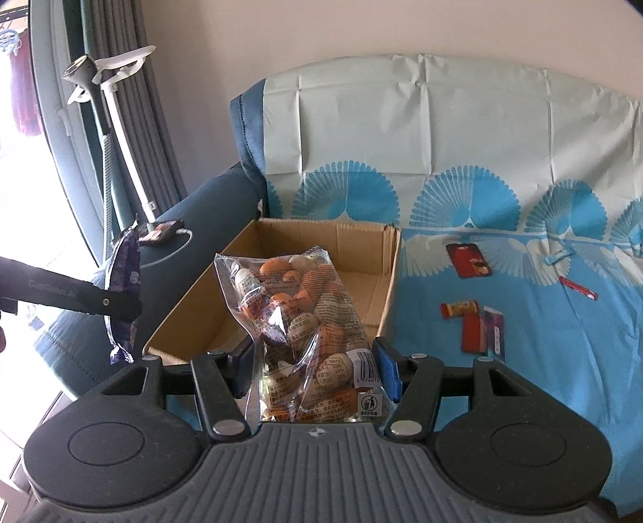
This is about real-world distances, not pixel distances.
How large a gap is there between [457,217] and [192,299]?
0.58 metres

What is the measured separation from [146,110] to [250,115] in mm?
501

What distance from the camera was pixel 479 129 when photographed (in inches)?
22.28

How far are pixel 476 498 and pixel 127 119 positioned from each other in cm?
113.4

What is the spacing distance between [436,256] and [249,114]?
0.58 metres

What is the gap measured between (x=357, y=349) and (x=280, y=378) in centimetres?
3.7

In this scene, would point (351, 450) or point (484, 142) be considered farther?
point (484, 142)

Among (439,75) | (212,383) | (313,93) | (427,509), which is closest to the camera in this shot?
(427,509)

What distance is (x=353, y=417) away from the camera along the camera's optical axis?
4.57 inches

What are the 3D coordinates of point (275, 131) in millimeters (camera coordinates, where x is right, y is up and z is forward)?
(-107, 346, 696)

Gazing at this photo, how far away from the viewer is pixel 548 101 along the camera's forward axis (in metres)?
0.47

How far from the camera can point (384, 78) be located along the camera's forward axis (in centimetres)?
58.3

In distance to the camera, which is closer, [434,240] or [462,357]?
[462,357]

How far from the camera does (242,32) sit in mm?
698

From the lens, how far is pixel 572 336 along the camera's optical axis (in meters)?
0.38

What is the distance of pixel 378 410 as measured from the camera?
0.12 m

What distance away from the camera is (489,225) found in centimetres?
61.9

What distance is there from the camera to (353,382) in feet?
0.40

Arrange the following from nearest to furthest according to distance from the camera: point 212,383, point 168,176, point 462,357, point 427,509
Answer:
point 427,509 < point 212,383 < point 462,357 < point 168,176

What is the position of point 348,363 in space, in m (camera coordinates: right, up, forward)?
(0.013, -0.040, 0.125)

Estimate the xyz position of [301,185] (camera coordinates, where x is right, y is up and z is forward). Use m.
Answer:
(-0.043, 0.212, 0.739)

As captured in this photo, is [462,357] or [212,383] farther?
[462,357]

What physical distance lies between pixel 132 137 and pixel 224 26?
483mm
